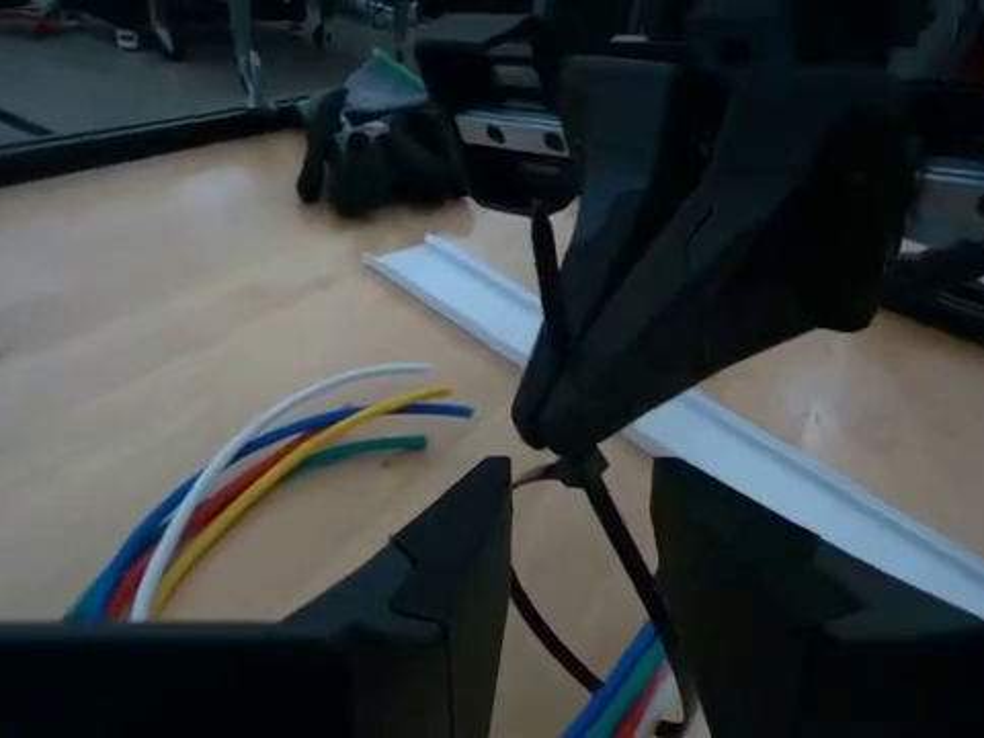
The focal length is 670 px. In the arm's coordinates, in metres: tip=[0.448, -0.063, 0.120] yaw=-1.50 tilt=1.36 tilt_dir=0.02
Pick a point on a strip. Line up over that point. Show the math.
Strip: pixel (693, 431)
Where the gripper would land: below the image
Gap right in the image ≈ 0.094 m
Gap up in the image ≈ 0.171 m
Image right, in the arm's axes = (cos(yaw), sin(yaw)) = (cos(-1.50), sin(-1.50)) = (0.071, -0.997)
Image up, in the arm's axes = (-sin(yaw), cos(yaw)) = (0.997, 0.071)
Move = gap right × image right + gap up × image up = 0.094 × (0.071, -0.997) + 0.171 × (0.997, 0.071) = (0.177, -0.082) m
New position = tip + move = (0.448, -0.063) + (0.177, -0.082) = (0.625, -0.145) m
Distance to move = √(0.177² + (-0.082)²) = 0.195 m
Lined up to begin with (within 0.02 m)? 0.195 ≥ 0.02, so no
